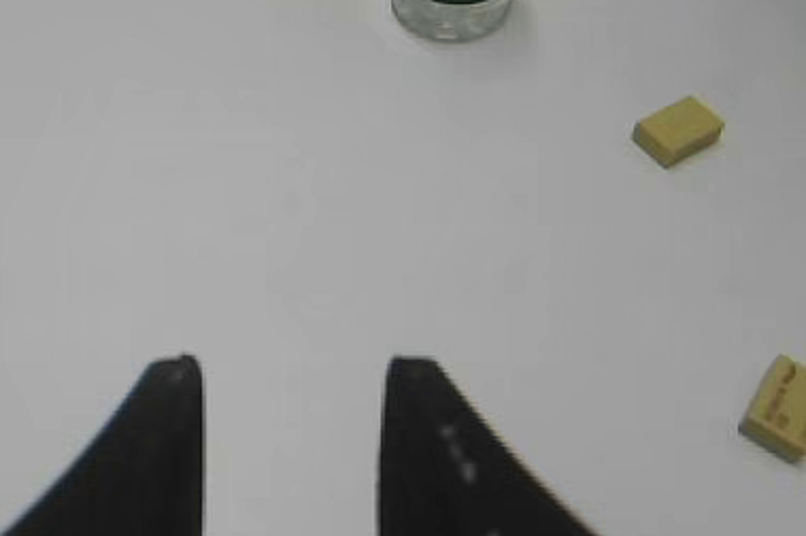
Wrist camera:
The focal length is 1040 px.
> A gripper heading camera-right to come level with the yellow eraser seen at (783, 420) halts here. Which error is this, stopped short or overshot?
stopped short
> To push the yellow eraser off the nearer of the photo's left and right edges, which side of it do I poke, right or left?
left
